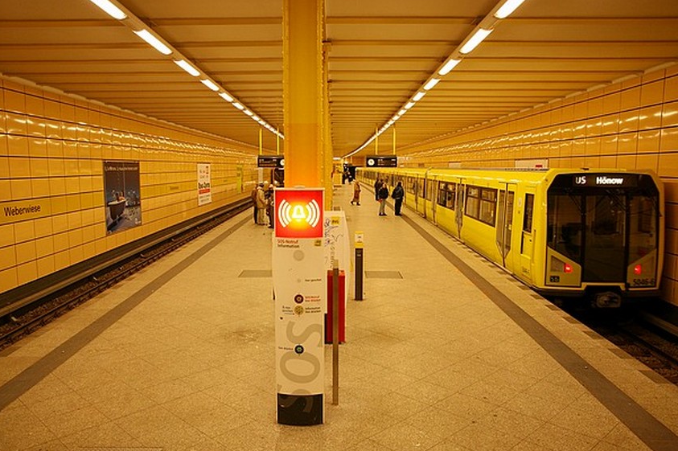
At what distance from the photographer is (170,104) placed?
12.7 metres

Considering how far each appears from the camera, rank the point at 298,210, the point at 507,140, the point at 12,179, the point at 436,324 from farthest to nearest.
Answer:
the point at 507,140
the point at 12,179
the point at 436,324
the point at 298,210

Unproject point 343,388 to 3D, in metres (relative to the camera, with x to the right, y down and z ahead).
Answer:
(0.04, 1.70, 4.91)

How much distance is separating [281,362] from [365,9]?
4250 mm

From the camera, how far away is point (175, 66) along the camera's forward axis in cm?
832

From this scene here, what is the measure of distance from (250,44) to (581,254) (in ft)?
20.1

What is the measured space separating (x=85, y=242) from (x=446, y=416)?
985 cm

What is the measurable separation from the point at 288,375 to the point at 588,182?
231 inches

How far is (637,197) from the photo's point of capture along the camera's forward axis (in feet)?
24.9

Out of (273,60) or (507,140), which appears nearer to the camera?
(273,60)

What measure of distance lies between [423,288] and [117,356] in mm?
5358

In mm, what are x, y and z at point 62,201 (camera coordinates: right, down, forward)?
(-5950, -515, 10132)

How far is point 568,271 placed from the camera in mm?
7751

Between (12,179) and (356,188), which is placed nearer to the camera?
(12,179)

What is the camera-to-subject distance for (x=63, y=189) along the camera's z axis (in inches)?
402

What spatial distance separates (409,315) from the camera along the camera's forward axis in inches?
289

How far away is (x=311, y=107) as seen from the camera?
15.6ft

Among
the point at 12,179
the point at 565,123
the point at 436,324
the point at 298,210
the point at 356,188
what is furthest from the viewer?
the point at 356,188

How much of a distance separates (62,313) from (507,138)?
46.4ft

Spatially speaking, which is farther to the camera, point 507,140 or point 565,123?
point 507,140

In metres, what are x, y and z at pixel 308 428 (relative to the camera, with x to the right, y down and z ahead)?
(-0.27, 1.79, 4.17)

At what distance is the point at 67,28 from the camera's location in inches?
236

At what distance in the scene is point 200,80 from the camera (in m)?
9.53
